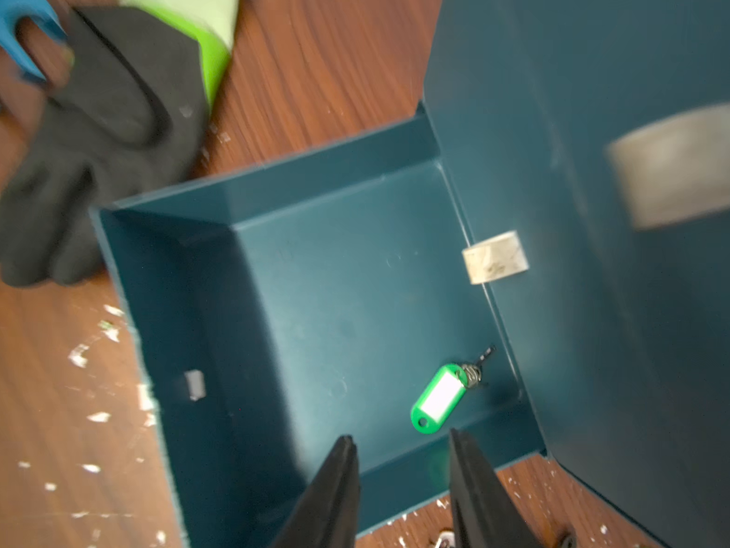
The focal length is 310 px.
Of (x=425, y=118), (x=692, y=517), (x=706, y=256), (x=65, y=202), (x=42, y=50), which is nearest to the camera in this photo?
(x=706, y=256)

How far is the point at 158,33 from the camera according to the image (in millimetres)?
240

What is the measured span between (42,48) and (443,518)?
426mm

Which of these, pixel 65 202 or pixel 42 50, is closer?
pixel 65 202

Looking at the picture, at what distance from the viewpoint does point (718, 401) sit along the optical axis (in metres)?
0.063

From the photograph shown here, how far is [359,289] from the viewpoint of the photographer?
9.18 inches

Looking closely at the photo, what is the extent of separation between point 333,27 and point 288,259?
19.3cm

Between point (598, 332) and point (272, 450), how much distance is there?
7.92 inches

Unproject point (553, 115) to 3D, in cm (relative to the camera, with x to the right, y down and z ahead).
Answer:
(5.4, -4.2, 8.5)

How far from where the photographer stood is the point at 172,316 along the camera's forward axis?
0.626 feet

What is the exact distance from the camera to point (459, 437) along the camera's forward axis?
8.6cm

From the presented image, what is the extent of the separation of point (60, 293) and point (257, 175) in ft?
0.515

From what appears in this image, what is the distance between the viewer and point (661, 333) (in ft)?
0.237

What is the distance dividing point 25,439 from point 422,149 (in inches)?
12.06

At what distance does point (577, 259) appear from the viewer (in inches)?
3.65

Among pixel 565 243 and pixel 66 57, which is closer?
pixel 565 243

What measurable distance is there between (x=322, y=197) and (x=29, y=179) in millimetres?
185

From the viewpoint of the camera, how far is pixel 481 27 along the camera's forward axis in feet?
0.343

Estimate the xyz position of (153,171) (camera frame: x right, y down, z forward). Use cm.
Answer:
(-14.4, -6.5, 22.5)

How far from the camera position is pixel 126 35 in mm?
236

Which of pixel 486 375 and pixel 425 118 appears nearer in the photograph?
pixel 425 118

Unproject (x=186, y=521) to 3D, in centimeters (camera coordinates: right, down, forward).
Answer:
(-8.1, 10.6, 14.9)

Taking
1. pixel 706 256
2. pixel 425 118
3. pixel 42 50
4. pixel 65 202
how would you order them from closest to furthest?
pixel 706 256
pixel 425 118
pixel 65 202
pixel 42 50
